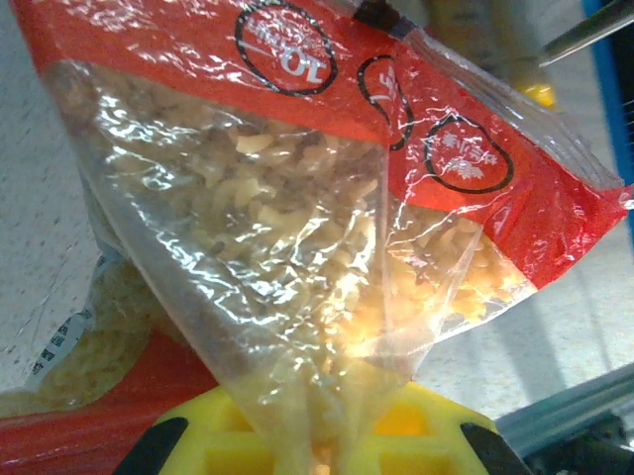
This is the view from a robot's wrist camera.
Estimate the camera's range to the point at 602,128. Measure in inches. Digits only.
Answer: 25.4
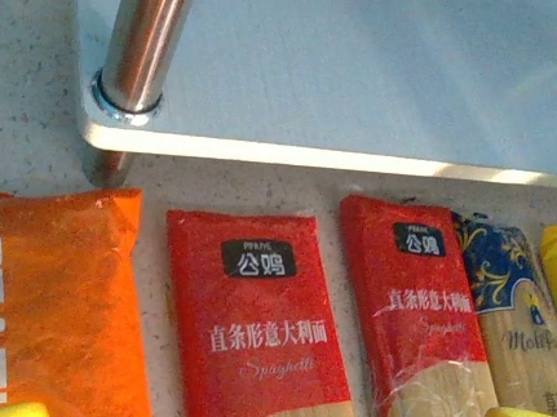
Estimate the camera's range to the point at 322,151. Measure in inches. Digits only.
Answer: 10.3
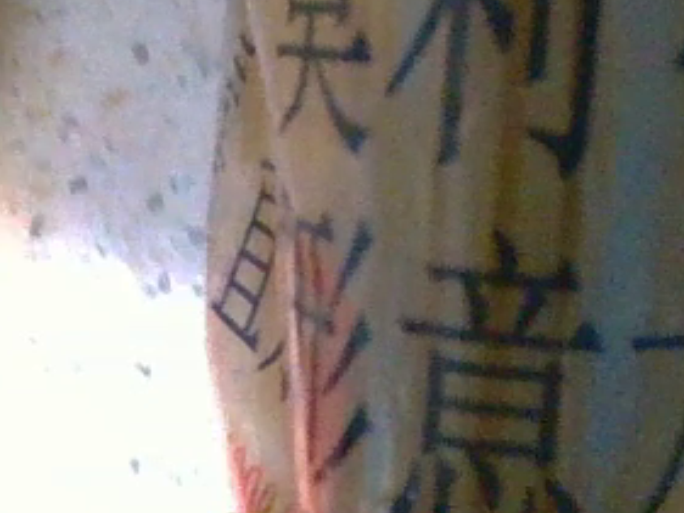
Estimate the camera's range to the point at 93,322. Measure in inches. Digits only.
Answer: 5.0
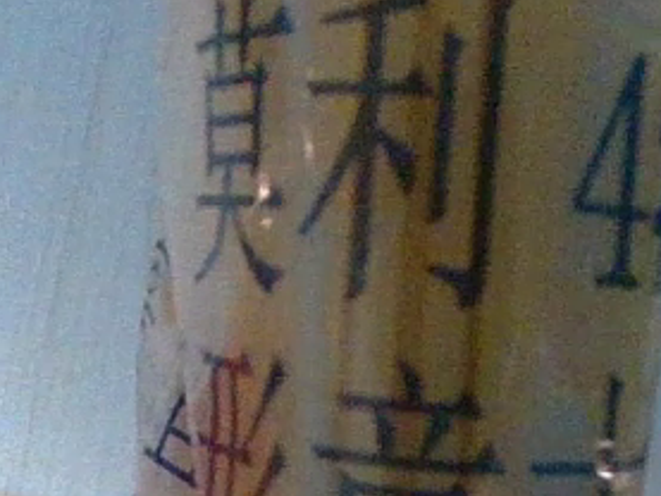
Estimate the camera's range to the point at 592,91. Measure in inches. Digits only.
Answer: 2.0
